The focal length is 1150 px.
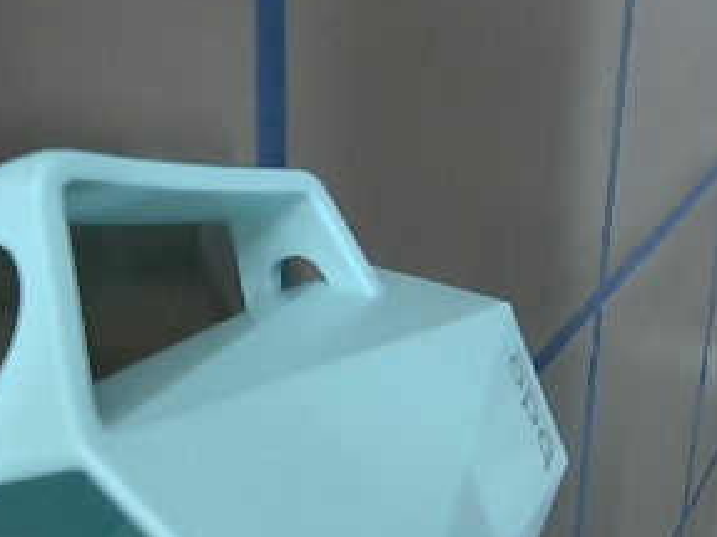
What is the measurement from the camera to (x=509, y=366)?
20.1 centimetres

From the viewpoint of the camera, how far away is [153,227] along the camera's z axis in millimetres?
195

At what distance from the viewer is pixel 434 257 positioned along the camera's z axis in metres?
0.309

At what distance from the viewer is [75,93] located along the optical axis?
6.82 inches

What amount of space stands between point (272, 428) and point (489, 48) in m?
0.194

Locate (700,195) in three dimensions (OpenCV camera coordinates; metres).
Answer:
(0.182, -0.039, 0.615)

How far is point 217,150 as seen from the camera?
0.686ft

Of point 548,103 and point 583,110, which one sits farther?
point 583,110

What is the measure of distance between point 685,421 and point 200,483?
617 millimetres

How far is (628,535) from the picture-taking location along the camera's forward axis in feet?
2.004

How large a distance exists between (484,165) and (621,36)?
131mm

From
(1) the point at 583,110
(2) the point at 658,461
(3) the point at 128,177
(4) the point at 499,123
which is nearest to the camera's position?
(3) the point at 128,177

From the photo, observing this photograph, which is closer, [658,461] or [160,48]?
[160,48]

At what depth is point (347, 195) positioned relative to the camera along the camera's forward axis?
257 mm

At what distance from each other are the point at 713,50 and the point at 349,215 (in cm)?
37.9

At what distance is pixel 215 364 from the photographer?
15.6cm

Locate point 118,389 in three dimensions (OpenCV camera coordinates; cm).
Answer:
(-3.0, 1.5, 14.3)

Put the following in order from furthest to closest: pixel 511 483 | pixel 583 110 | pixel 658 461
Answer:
pixel 658 461, pixel 583 110, pixel 511 483

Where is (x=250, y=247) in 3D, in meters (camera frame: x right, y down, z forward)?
(-0.019, -0.004, 0.207)

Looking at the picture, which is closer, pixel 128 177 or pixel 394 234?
pixel 128 177

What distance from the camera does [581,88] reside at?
1.300 ft

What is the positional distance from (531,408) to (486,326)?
0.017 m

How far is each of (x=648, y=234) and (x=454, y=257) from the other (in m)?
0.228
